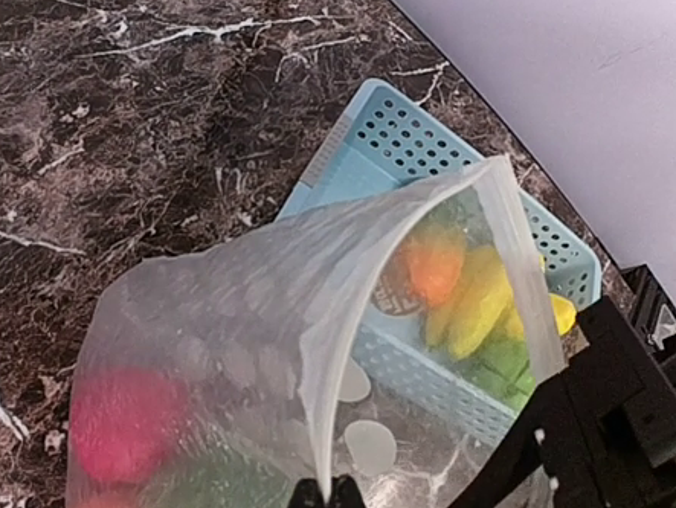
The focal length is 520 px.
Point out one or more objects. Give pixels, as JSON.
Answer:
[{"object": "zipper", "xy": [321, 371]}]

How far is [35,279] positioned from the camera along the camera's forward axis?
12.51 inches

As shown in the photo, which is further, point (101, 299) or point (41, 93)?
point (41, 93)

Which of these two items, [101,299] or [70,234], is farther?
[70,234]

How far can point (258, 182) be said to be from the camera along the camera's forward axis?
17.14 inches

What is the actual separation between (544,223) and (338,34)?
312 mm

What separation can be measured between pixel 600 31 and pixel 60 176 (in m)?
0.625

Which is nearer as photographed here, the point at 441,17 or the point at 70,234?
the point at 70,234

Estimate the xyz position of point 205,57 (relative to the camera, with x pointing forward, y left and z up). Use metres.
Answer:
(0.462, 0.126, 0.186)

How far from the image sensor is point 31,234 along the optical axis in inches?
12.86

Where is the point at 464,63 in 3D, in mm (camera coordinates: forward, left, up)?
(711, -186, 274)

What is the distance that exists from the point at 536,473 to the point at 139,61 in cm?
43.7

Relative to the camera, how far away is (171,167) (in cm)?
40.2

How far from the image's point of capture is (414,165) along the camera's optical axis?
0.483 meters

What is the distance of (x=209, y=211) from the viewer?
403 millimetres

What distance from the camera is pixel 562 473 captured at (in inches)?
5.17

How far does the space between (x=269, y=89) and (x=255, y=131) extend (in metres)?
0.057

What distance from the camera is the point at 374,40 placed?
1.952ft
